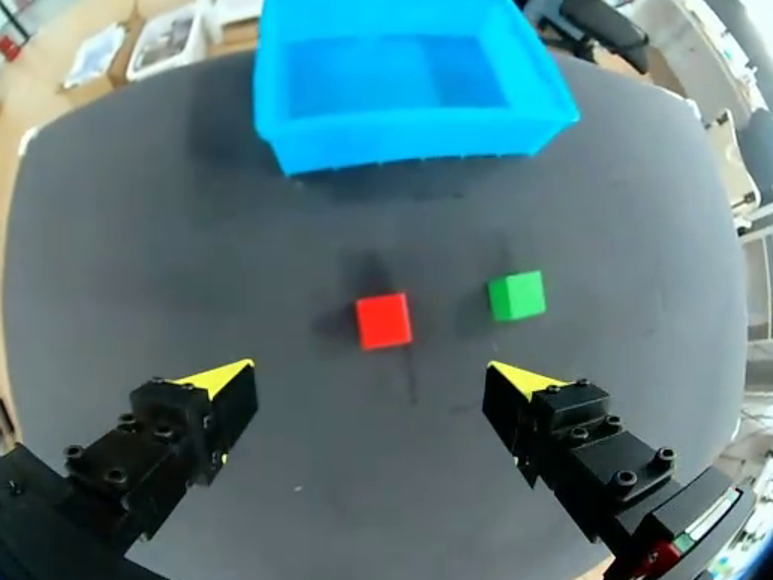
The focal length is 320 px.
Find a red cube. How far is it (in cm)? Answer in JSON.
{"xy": [385, 319], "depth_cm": 18.9}
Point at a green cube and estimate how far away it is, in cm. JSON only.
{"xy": [517, 295], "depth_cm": 19.8}
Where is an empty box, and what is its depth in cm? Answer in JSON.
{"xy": [403, 138], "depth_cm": 20.5}
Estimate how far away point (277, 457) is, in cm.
19.0
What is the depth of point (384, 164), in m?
0.240
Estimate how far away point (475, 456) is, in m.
0.199
